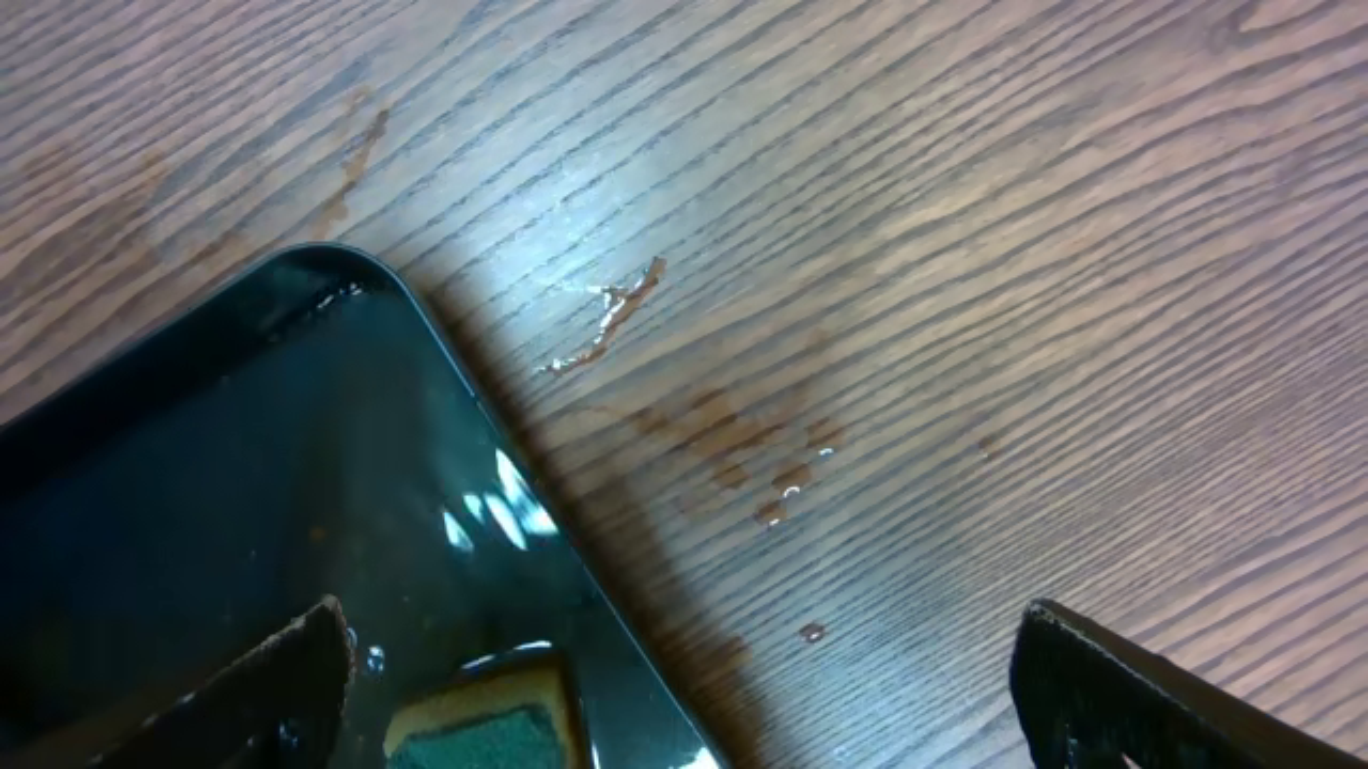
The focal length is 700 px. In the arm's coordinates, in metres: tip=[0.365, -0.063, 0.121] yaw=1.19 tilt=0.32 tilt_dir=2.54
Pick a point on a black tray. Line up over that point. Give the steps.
Black tray: at (272, 466)
Going straight down, the gripper lands at: (649, 447)
Offset right in the image: about -0.116 m
Offset up in the image: about -0.004 m
Image right, in the arm's axes = (cos(yaw), sin(yaw)) = (cos(1.19), sin(1.19)) = (0.372, 0.928)
Image up, in the arm's axes = (-sin(yaw), cos(yaw)) = (-0.928, 0.372)
Move = offset right * image right + offset up * image up = -0.116 * (0.372, 0.928) + (-0.004) * (-0.928, 0.372) = (-0.039, -0.109) m
Goal = tip + move = (0.365, -0.063) + (-0.039, -0.109) = (0.326, -0.172) m
Length of the move = sqrt((-0.039)^2 + (-0.109)^2) = 0.116 m
Already lined up (within 0.02 m)? 0.116 >= 0.02, so no
